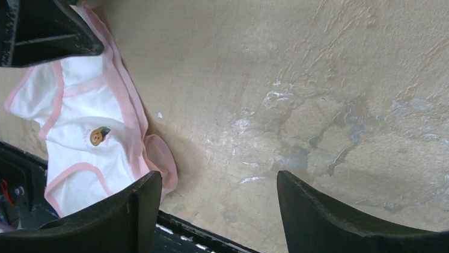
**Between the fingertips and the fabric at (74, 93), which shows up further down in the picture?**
the fingertips

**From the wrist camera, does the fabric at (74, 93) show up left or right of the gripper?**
left

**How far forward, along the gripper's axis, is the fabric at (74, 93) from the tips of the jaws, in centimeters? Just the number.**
13.6

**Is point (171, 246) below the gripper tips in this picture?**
yes

